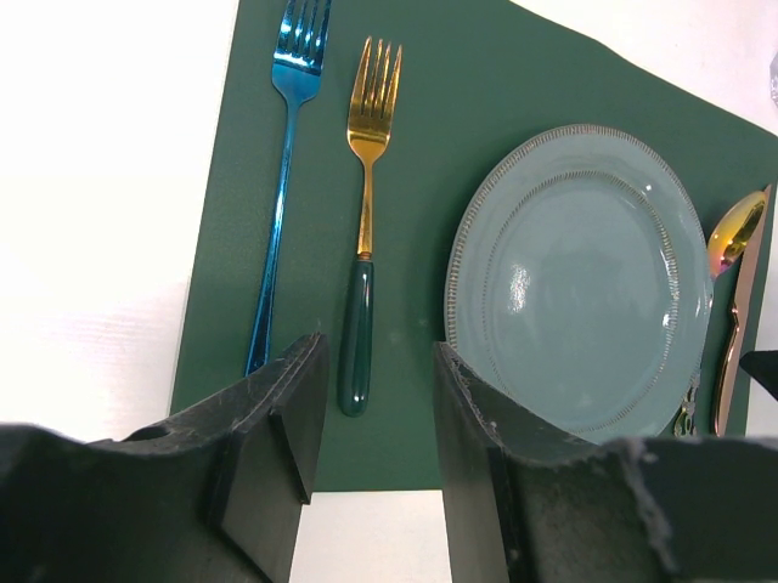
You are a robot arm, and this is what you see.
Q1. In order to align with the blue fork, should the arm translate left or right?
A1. Left.

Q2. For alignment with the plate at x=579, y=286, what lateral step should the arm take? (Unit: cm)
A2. Right 12.3 centimetres.

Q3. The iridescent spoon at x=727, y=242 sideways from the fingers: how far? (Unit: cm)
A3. Right 25.5 centimetres.

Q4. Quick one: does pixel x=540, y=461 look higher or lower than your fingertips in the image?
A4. Lower.

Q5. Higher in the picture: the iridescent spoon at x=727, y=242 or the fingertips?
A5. The iridescent spoon at x=727, y=242.

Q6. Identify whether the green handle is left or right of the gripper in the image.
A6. Left.

